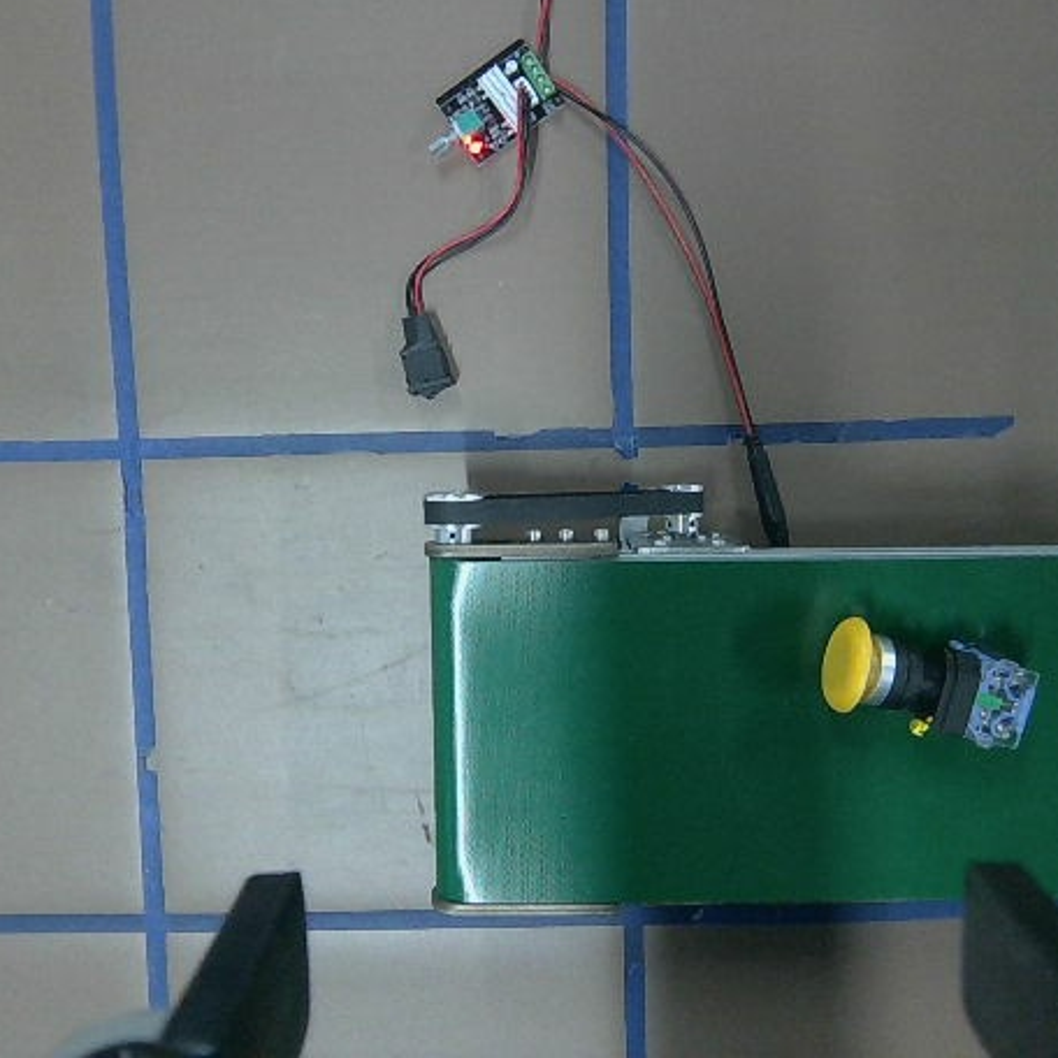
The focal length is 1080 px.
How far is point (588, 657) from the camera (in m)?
0.448
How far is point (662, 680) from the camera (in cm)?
44.9
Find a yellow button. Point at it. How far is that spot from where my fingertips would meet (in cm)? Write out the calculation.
Where the fingertips would meet: pixel (625, 891), depth ≈ 16.0 cm
Yellow button: pixel (852, 664), depth ≈ 43.4 cm
Ahead = object depth - fingertip depth = 43.4 - 16.0 = 27.4 cm
Right of the fingertips ≈ 11.3 cm
Down from the fingertips ≈ 0.7 cm
Total distance = √(ahead² + right² + down²) = √(27.4² + 11.3² + 0.7²) = 29.6 cm
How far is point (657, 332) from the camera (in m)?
0.512
